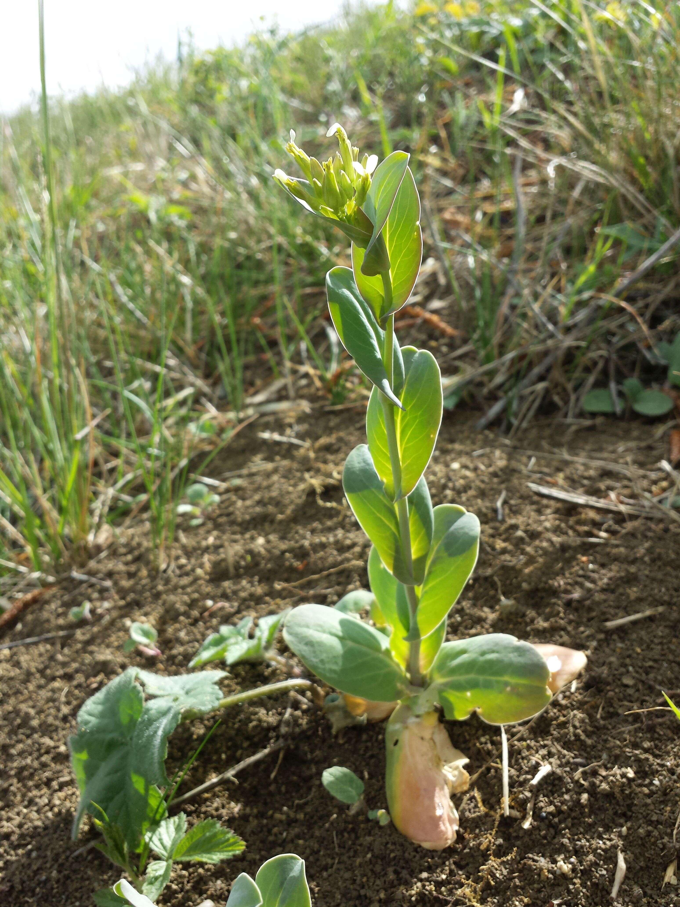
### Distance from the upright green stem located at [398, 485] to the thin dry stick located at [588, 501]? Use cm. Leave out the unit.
15.1

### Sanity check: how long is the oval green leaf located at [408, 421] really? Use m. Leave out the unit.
0.044

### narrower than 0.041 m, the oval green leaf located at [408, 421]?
yes

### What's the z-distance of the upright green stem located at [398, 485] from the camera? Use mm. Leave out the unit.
270

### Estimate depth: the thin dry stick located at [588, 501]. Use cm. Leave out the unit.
39.2

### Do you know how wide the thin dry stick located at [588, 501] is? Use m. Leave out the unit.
0.004

